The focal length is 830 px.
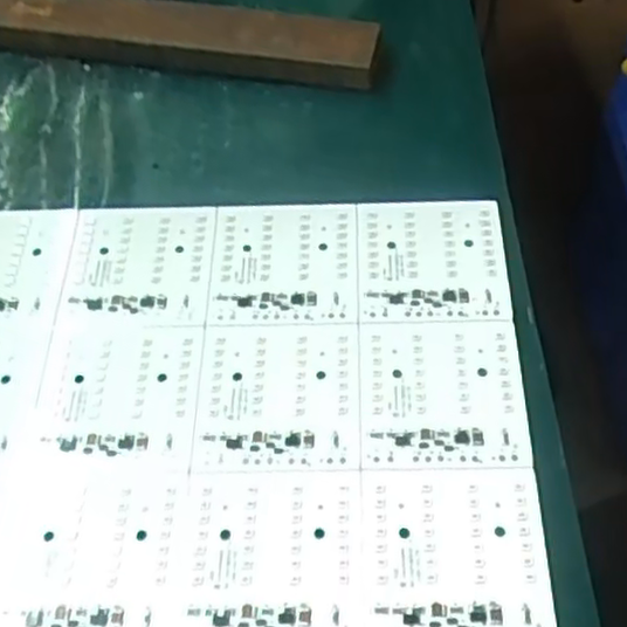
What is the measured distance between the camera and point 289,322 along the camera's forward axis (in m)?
0.31

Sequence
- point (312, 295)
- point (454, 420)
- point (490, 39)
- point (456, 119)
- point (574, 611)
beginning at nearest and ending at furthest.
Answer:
point (574, 611)
point (454, 420)
point (312, 295)
point (456, 119)
point (490, 39)

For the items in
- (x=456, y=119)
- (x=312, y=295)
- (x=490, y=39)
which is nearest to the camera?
(x=312, y=295)

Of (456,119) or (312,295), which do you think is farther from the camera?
(456,119)

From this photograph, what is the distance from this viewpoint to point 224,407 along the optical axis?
0.958 ft

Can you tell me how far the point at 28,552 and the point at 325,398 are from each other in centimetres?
10.8

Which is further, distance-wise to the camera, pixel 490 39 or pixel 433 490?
pixel 490 39

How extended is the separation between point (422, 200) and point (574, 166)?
739mm

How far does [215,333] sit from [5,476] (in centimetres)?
8.6

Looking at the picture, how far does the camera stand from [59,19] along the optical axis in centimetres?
38.8

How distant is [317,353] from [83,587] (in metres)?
0.11

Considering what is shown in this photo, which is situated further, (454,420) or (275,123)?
(275,123)

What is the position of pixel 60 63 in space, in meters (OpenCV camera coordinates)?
(-0.122, -0.120, 0.399)

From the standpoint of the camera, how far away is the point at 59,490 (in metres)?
0.28

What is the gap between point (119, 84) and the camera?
1.279ft

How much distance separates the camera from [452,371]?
294 millimetres

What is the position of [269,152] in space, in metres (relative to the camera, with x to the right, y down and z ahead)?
(-0.019, -0.069, 0.355)

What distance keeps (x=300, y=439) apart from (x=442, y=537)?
0.187 feet

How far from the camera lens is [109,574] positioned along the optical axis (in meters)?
0.26

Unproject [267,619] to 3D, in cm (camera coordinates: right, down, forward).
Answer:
(-1.4, 9.2, 25.3)

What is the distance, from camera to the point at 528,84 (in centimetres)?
96.3

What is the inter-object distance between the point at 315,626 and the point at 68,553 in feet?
0.27

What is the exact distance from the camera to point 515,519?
0.867 feet
